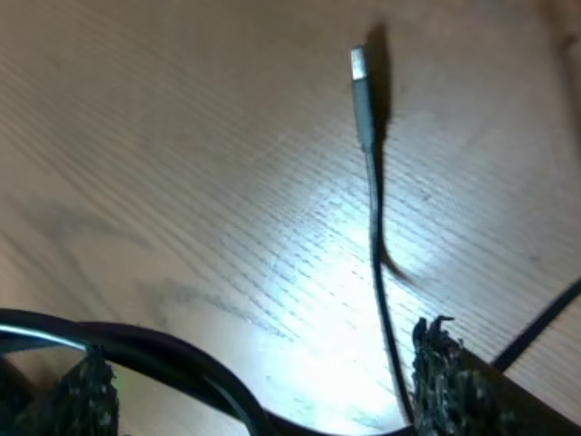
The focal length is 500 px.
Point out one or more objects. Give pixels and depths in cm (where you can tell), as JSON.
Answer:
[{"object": "small plug", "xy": [364, 87], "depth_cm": 21.7}, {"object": "black cable", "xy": [208, 381]}]

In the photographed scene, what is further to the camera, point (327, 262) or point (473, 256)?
point (327, 262)

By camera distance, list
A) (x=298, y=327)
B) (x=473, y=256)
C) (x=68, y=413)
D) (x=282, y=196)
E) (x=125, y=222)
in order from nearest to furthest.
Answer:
1. (x=68, y=413)
2. (x=473, y=256)
3. (x=282, y=196)
4. (x=298, y=327)
5. (x=125, y=222)

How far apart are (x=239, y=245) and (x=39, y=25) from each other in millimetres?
177

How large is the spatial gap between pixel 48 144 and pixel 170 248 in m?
0.107

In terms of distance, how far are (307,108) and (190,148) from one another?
0.071 metres

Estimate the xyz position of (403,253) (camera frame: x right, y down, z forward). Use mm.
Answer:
(51, 16, 237)

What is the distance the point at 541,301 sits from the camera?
0.219 meters

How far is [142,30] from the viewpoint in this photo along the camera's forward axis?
0.834ft

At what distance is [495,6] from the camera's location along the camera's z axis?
192 millimetres

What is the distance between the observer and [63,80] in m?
0.286

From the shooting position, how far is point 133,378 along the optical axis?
0.345 meters

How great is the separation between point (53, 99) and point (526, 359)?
0.953 feet

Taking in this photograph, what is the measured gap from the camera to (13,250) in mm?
356

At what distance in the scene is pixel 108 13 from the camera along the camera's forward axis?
25.9 cm

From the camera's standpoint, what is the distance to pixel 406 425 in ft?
0.290

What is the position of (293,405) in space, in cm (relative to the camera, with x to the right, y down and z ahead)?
(0.1, 10.9, 29.3)

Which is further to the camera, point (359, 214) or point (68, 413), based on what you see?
point (359, 214)
